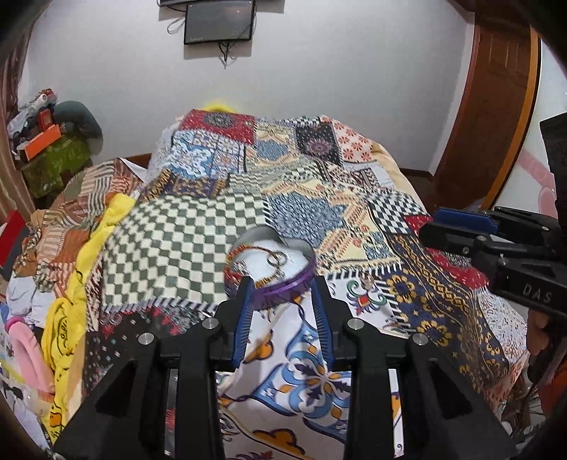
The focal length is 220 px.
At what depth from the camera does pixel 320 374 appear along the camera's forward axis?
144 millimetres

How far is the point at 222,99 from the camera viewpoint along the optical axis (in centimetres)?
118.6

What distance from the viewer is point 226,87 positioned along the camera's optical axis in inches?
44.66

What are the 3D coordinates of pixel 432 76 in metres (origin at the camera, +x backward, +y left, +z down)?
(-1.185, -1.260, -1.291)

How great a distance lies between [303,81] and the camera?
119.8cm

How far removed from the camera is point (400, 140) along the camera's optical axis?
1.649m

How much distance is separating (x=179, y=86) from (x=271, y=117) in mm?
665

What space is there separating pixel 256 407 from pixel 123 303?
0.647 ft

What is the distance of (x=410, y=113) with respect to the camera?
145.2 cm

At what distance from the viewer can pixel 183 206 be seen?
30.7cm

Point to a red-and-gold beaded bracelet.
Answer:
(247, 264)

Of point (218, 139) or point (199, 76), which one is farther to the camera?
point (199, 76)

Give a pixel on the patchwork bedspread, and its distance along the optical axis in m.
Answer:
(198,247), 0.274 m

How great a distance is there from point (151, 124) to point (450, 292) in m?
1.662

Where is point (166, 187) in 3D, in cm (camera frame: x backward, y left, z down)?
(-38.1, 23.1, -8.0)

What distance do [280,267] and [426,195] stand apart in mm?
2054

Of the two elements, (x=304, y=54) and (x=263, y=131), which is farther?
(x=304, y=54)

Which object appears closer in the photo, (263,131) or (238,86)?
(263,131)

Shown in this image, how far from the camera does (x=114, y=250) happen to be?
0.241 metres
